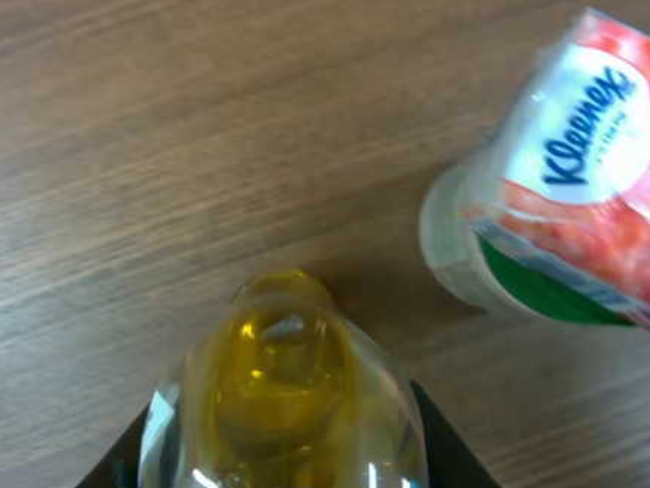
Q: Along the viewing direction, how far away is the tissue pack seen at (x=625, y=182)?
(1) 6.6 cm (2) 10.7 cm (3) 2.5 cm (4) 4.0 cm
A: 2
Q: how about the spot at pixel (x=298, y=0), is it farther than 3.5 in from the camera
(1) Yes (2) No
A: 1
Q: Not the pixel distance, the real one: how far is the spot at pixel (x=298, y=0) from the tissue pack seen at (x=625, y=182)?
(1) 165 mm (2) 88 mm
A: 1
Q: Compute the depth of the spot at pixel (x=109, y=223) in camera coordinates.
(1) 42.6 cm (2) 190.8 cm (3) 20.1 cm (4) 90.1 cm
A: 3
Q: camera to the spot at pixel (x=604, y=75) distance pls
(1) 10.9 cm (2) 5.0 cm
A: 1
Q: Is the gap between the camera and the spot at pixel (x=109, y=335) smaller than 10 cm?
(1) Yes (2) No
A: 2
